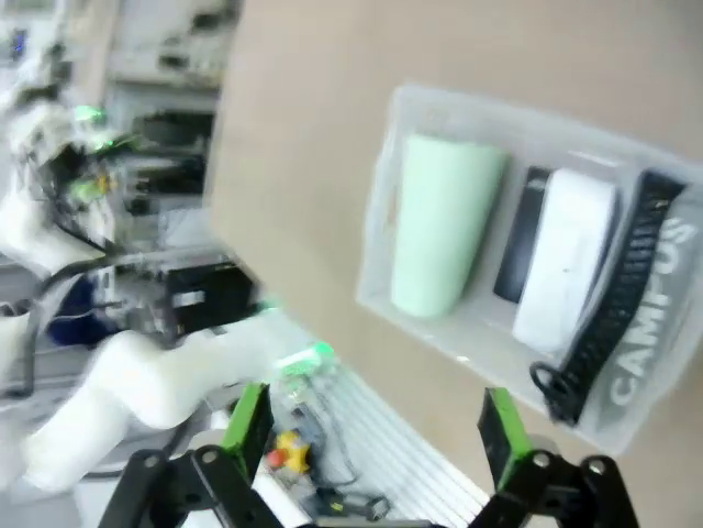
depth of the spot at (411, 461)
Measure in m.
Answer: 0.672 m
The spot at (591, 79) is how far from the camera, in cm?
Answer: 26.7 cm
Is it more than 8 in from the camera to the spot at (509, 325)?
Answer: yes
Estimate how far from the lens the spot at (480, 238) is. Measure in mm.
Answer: 345 mm
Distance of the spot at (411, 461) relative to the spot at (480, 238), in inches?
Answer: 19.7 in
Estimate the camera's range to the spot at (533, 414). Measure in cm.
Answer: 35.5 cm
